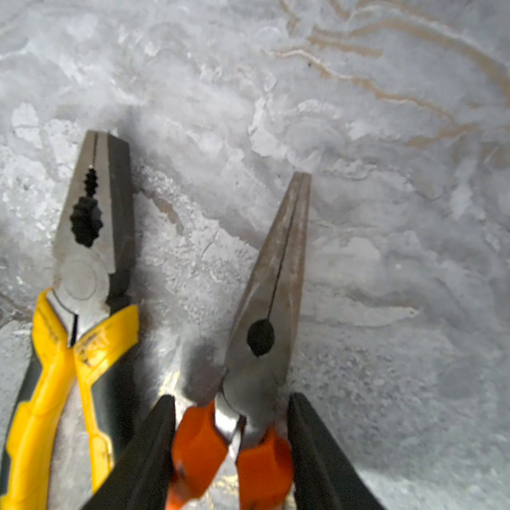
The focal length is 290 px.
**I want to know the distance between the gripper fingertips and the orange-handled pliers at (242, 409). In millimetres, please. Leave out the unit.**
13

